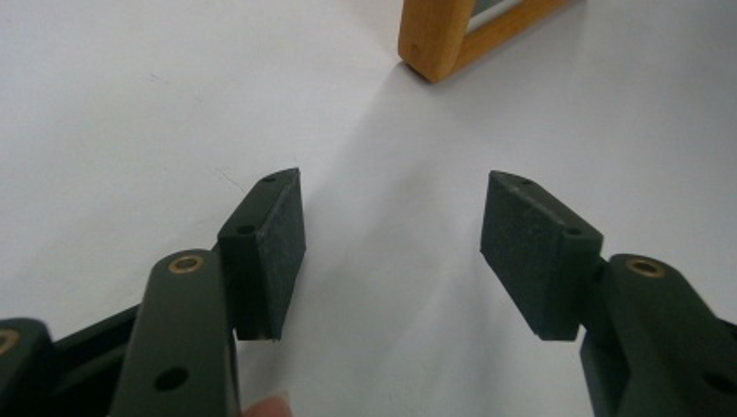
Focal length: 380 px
What's the straight distance from the spot at pixel <59, 51> over to the spot at pixel <339, 358> (mm)? Tell me briefly. 136 mm or so.
Guess how far the spot at pixel <532, 172> is from the lens. Measure in mm. Tell me briefly. It's about 139 mm away.
Taking depth into account, what's the distance between the spot at pixel <532, 172> and the spot at pixel <501, 263> (mm)? Tell me briefly. I'd say 66 mm.
Distance from the spot at pixel <122, 52> to the spot at pixel <317, 270> (mm)? Tell me briefly. Close to 102 mm.
